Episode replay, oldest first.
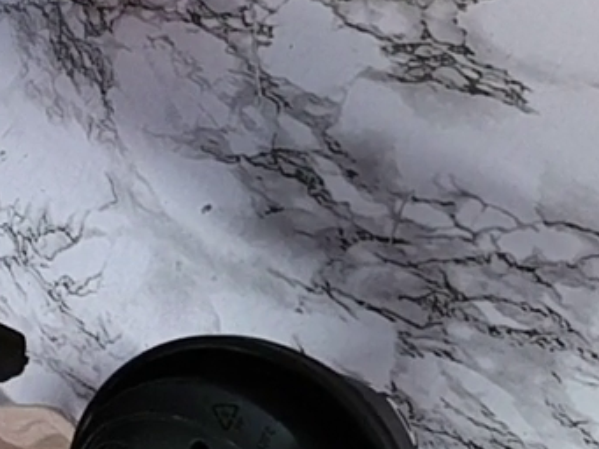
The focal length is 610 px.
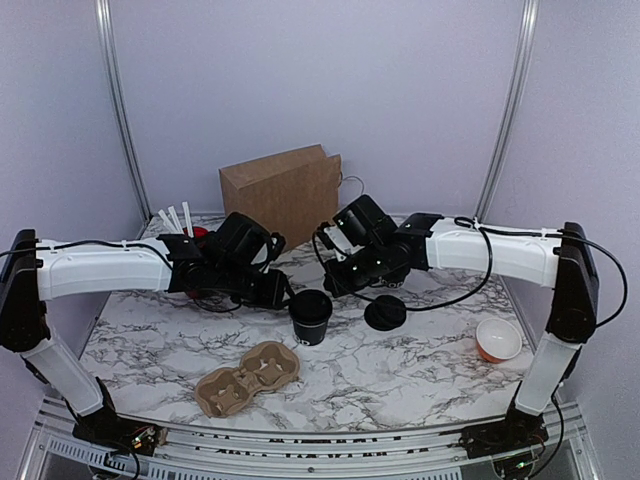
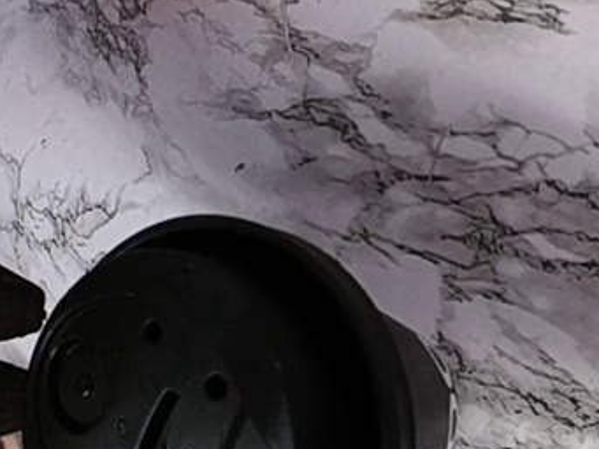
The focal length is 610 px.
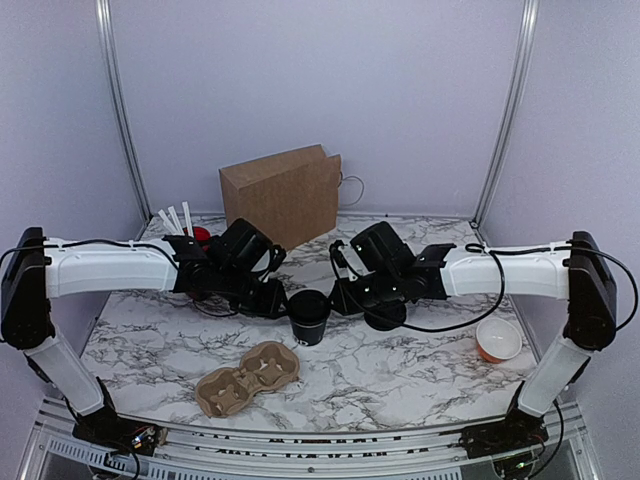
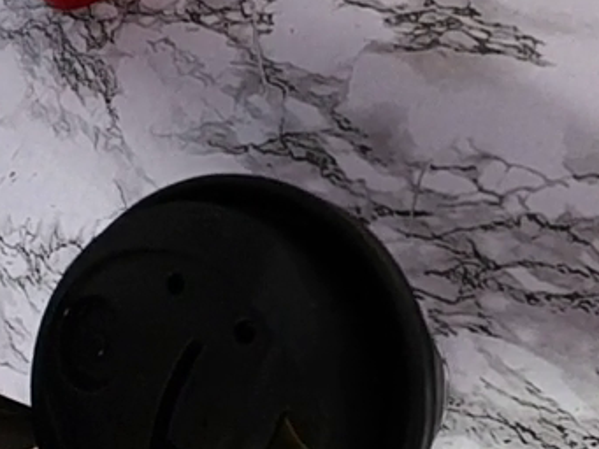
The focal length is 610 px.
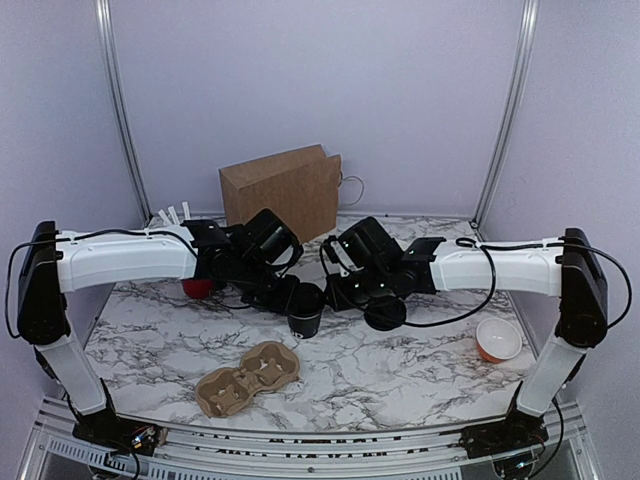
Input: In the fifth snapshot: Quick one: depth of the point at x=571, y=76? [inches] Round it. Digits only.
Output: 8
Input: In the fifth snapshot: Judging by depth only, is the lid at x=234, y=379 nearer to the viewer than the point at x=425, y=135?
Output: Yes.
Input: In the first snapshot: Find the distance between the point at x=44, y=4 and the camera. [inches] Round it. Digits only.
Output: 13
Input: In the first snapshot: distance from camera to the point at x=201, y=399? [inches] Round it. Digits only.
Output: 5
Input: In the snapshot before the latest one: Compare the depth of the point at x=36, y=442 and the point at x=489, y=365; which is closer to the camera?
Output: point at x=36, y=442
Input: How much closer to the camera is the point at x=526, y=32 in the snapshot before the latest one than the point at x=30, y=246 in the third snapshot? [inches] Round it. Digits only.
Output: 4
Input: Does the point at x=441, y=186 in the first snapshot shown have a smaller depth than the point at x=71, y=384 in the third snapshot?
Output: No.
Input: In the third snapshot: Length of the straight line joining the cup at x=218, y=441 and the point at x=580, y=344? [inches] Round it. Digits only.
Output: 5
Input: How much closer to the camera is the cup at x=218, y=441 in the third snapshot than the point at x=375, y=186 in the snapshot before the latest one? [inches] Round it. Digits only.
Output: 5
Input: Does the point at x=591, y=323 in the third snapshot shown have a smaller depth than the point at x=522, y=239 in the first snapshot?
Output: Yes.
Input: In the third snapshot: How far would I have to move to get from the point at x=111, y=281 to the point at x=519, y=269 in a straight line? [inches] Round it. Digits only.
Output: 5
